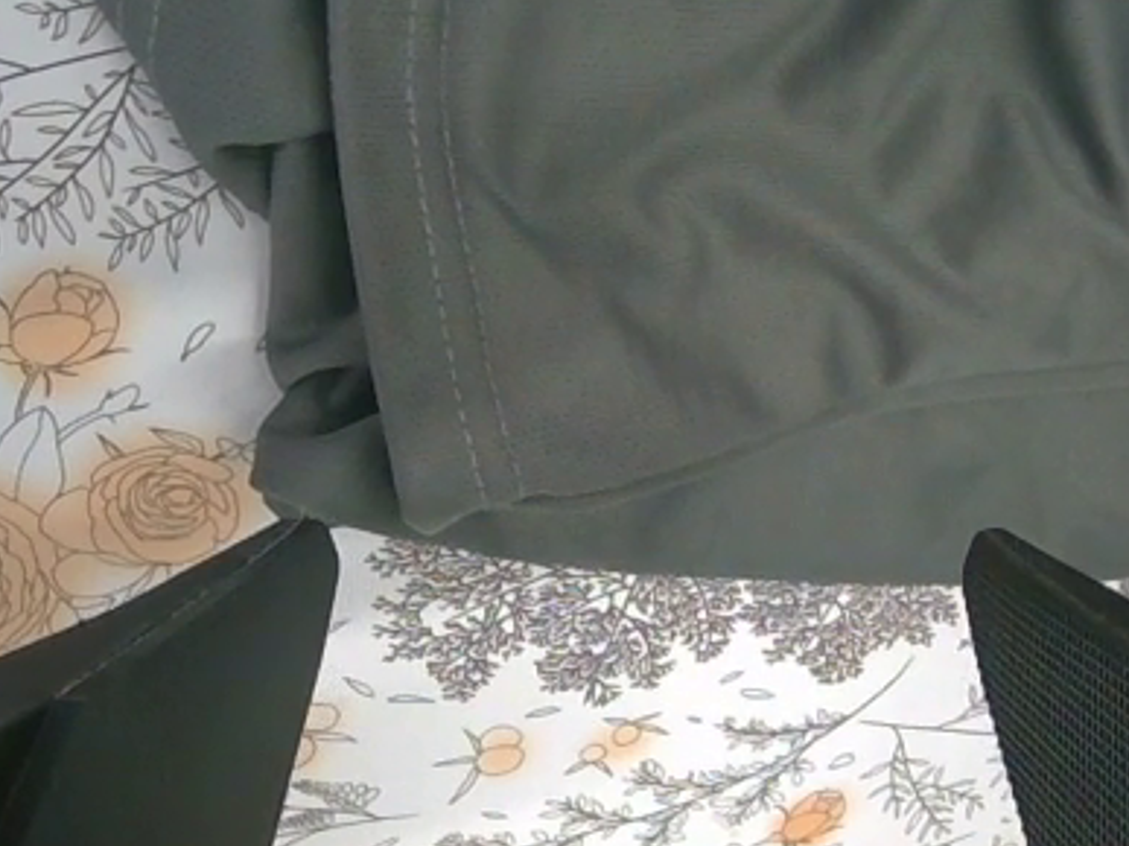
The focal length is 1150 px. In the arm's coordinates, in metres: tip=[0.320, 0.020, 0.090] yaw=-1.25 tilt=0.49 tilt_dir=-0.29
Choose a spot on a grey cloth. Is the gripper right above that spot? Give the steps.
Grey cloth: pixel (812, 138)
Going straight down, the gripper lands at: (549, 373)
Gap right in the image ≈ 0.056 m
Gap up in the image ≈ 0.031 m
Image right, in the arm's axes = (cos(yaw), sin(yaw)) = (cos(-1.25), sin(-1.25)) = (0.315, -0.949)
Image up, in the arm's axes = (-sin(yaw), cos(yaw)) = (0.949, 0.315)
Move = gap right × image right + gap up × image up = 0.056 × (0.315, -0.949) + 0.031 × (0.949, 0.315) = (0.047, -0.043) m
Goal = tip + move = (0.320, 0.020) + (0.047, -0.043) = (0.367, -0.023) m
Length of the move = √(0.047² + (-0.043)²) = 0.064 m
Lined up (within 0.02 m)? 0.064 ≥ 0.02, so no
